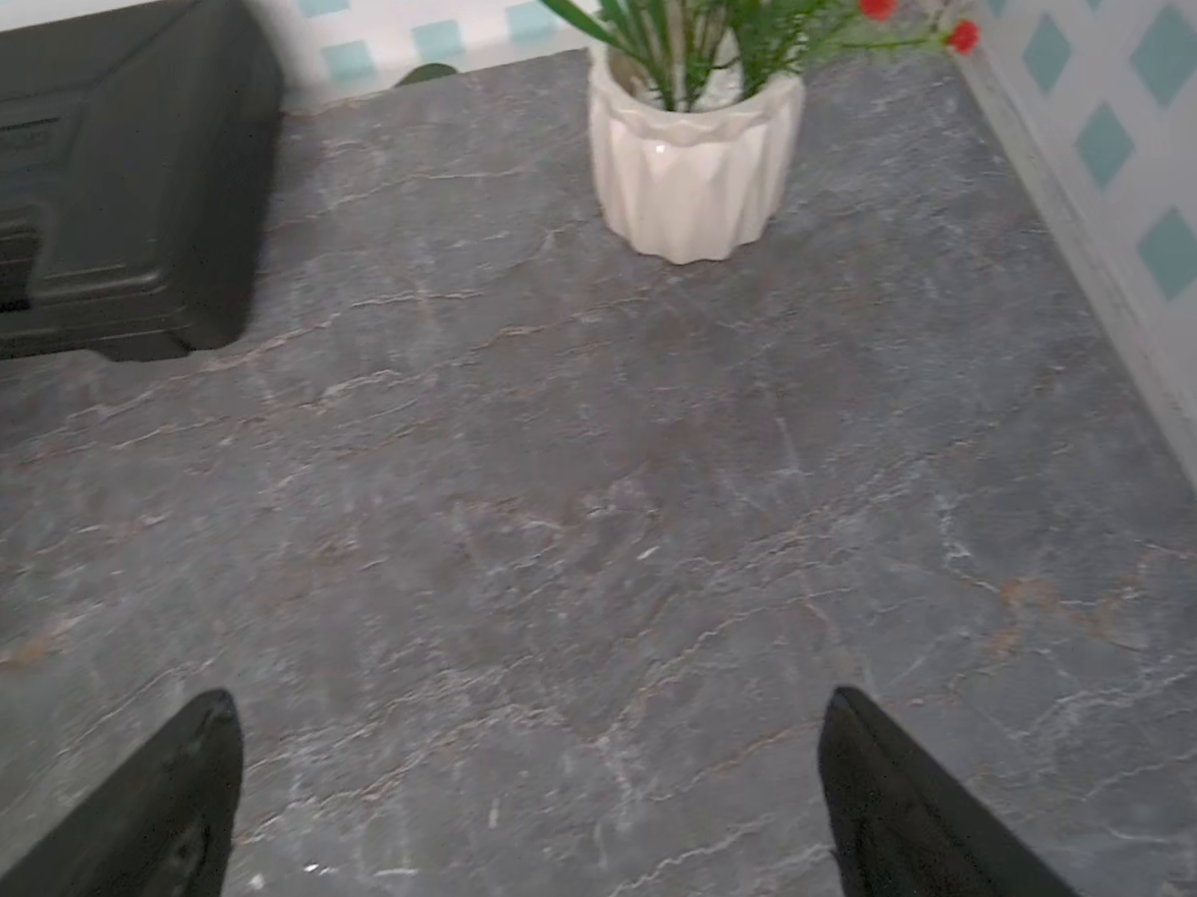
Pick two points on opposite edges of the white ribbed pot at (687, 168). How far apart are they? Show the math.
Actual size ≈ 8.2 cm
Opposite edges: (592, 147), (784, 177)
Size in the image = √((784 − 592)² + (177 − 147)²) = 194 px
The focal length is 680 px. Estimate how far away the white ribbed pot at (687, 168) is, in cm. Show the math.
Distance = focal length × actual size / size in the image = 680 × 8.2 / 194 = 28.7 cm
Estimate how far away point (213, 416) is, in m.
0.328
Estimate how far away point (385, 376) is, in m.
0.323
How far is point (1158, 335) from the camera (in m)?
0.312
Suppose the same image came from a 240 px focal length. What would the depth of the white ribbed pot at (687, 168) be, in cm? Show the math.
Distance = focal length × actual size / size in the image = 240 × 8.2 / 194 = 10.1 cm
